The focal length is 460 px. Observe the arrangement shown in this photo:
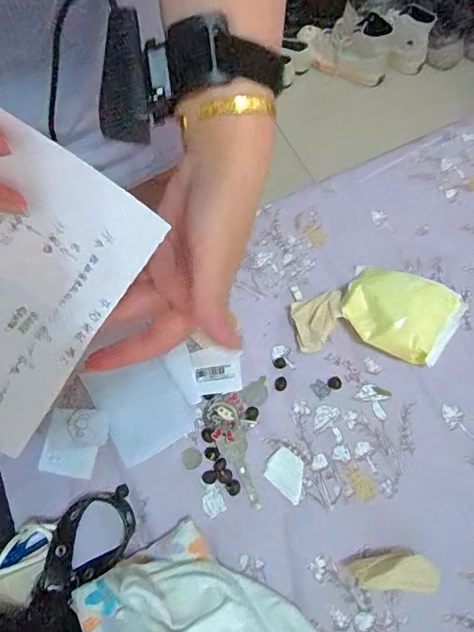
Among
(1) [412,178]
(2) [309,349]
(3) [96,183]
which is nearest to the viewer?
(3) [96,183]

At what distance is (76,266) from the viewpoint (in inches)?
9.63

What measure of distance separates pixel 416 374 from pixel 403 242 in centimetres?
15.4

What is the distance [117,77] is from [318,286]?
0.292m

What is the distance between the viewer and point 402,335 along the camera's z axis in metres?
0.433

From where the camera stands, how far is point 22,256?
0.783ft

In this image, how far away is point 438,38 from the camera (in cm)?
133.8

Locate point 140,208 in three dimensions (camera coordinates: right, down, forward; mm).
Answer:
(-49, -54, 234)

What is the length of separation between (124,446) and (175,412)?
0.057 metres

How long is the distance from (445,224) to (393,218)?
5.9cm

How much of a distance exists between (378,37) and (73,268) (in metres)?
1.331

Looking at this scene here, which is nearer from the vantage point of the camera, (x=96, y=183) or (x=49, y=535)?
(x=96, y=183)

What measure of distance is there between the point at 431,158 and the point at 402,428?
34.3 centimetres

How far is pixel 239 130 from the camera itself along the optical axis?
0.253 meters

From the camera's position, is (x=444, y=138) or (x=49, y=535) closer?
(x=49, y=535)

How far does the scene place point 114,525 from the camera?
435 mm

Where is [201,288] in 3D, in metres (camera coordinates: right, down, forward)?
(-0.017, -0.014, 0.229)

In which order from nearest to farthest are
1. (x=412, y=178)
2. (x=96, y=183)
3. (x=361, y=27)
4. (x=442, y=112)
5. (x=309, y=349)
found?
(x=96, y=183)
(x=309, y=349)
(x=412, y=178)
(x=361, y=27)
(x=442, y=112)

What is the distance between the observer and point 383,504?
16.13 inches

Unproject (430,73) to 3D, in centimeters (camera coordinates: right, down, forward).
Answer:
(56.3, -70.5, 134.9)

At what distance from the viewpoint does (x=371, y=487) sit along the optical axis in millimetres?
415

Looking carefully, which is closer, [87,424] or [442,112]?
[87,424]

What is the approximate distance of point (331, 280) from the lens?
49.5 cm
